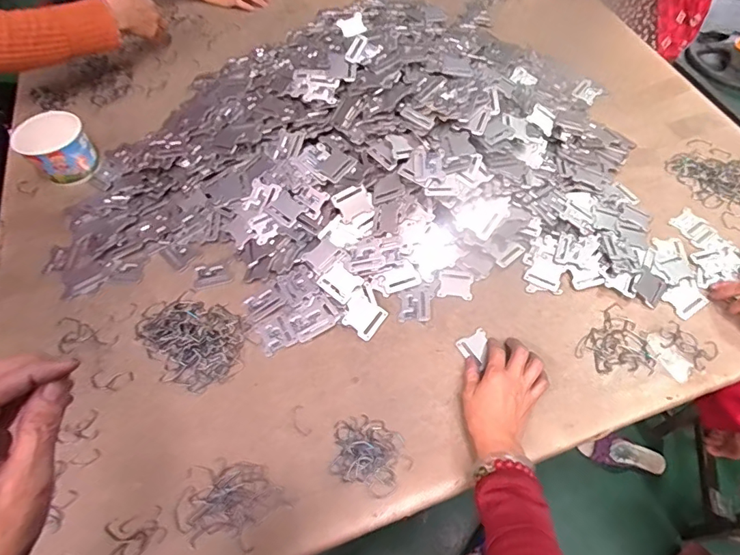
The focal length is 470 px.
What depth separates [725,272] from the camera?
24.58 inches

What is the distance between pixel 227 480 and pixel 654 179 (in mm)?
758

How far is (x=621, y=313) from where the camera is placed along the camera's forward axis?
0.604 metres

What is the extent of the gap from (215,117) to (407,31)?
0.405 metres

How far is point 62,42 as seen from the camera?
0.815 meters

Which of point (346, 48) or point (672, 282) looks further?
point (346, 48)

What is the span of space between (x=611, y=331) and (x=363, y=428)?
341mm

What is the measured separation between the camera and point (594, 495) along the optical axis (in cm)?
117.7

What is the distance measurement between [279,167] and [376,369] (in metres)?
0.333

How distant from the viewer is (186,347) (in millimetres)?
606

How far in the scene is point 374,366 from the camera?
23.34 inches

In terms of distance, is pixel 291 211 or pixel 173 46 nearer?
pixel 291 211

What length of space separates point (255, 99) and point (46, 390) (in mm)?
620

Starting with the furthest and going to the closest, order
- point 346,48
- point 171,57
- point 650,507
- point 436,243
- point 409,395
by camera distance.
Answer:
point 650,507, point 171,57, point 346,48, point 436,243, point 409,395

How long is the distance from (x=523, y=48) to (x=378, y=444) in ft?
2.713

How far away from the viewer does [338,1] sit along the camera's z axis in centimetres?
115.7

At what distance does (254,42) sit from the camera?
1068 millimetres

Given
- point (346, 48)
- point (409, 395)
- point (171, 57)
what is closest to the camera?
point (409, 395)

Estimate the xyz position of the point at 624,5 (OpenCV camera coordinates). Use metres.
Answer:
(0.662, -0.709, 1.170)

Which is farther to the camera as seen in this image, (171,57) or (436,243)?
(171,57)

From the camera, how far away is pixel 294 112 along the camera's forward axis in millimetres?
723

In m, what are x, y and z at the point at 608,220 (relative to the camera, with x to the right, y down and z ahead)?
(0.359, -0.086, 0.678)

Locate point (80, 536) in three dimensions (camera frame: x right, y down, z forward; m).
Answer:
(-0.288, 0.261, 0.510)
